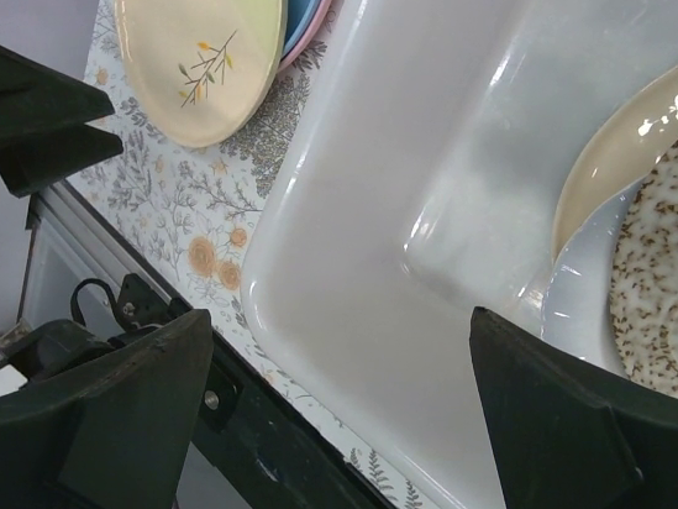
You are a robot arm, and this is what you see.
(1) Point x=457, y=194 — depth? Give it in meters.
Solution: 0.325 m
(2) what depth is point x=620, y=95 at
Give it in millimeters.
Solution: 263 mm
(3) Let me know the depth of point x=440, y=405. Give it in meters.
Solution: 0.259 m
